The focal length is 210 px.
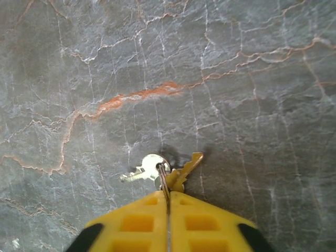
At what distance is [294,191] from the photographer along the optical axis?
0.068m

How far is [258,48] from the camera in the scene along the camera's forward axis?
71 mm

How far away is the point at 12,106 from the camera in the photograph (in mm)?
172

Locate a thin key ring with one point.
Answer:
[163,176]

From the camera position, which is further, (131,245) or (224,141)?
(224,141)

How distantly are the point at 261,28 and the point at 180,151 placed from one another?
0.183 feet

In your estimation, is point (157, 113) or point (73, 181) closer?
point (157, 113)

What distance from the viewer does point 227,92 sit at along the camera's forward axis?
7.8cm

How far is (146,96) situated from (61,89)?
0.230 ft

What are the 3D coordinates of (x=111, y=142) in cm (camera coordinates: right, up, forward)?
(-3.2, -1.0, 11.2)

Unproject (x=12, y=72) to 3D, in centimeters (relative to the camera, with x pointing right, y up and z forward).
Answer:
(-13.0, 4.2, 16.7)

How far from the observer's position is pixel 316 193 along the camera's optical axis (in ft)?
0.215

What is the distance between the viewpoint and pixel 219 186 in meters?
0.082

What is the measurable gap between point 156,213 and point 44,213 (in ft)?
0.429

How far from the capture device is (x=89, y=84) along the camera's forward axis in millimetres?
118

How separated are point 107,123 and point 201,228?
0.071 meters

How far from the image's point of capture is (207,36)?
8.0cm

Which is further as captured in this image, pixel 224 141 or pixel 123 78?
pixel 123 78
